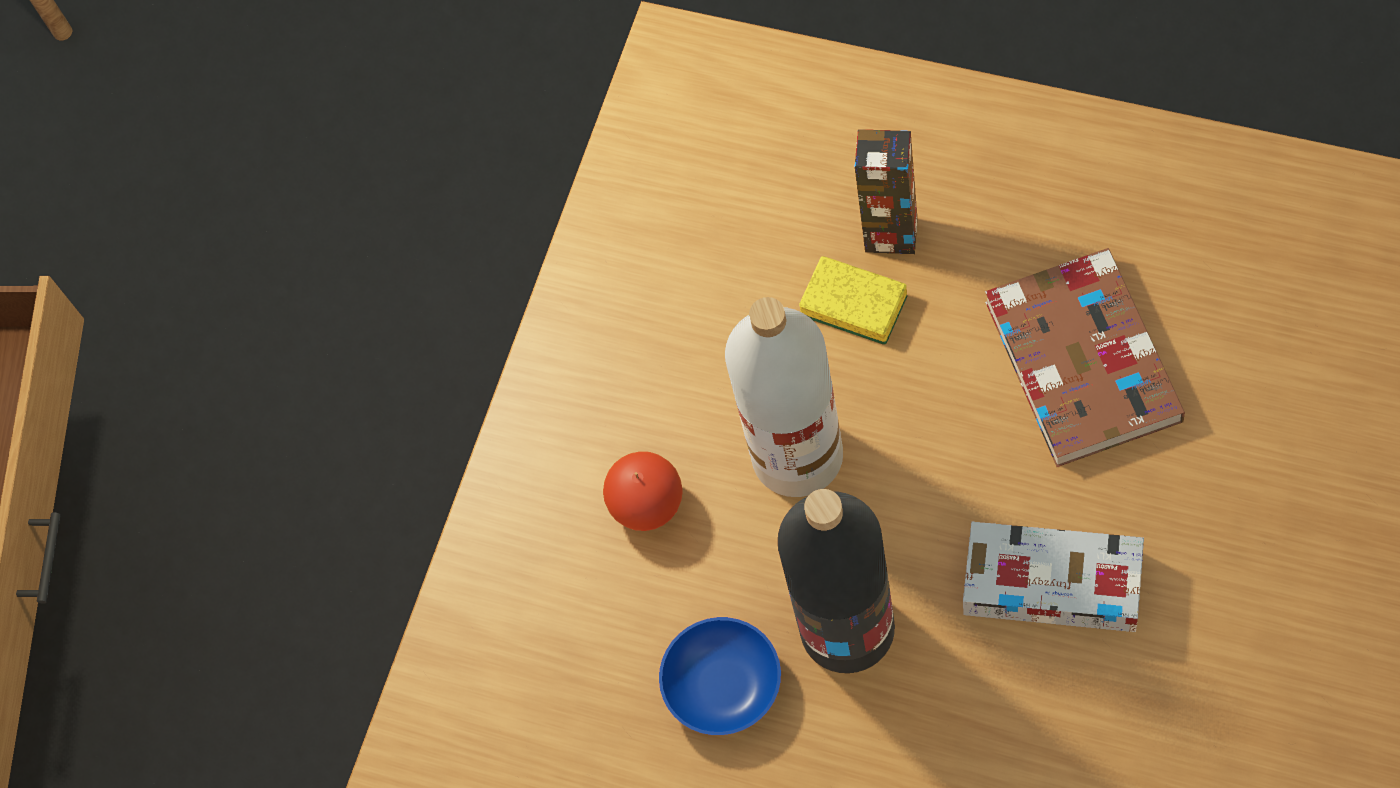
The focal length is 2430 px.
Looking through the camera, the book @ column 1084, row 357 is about 8 feet away.
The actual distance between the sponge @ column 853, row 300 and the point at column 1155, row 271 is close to 1 foot.
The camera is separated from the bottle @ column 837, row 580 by 7 feet.
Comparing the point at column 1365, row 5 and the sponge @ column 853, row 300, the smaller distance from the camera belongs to the sponge @ column 853, row 300.
